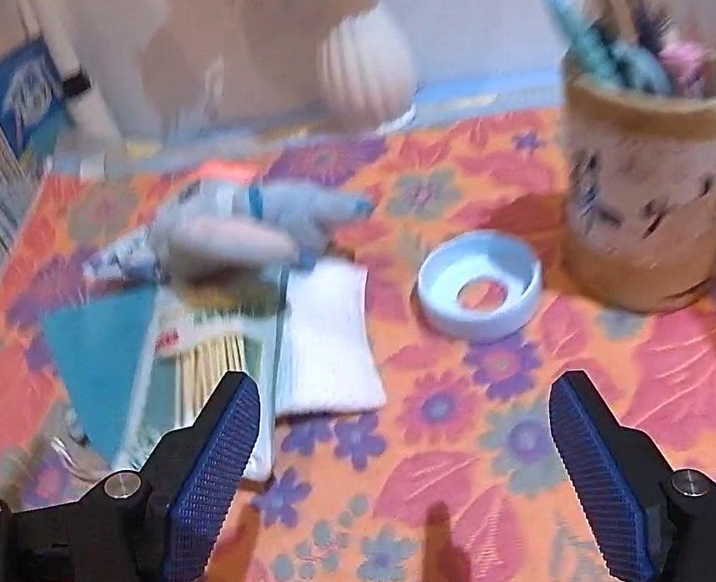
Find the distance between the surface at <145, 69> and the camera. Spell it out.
fifty-six centimetres
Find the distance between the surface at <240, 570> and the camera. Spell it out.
twenty centimetres
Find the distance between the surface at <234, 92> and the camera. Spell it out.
fifty-seven centimetres
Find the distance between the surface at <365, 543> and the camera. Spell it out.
twenty centimetres
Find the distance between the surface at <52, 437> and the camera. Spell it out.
twenty-nine centimetres
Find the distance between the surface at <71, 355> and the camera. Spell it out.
twenty-eight centimetres
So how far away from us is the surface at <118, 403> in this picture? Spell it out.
twenty-six centimetres
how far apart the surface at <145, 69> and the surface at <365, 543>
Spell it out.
fifty-nine centimetres
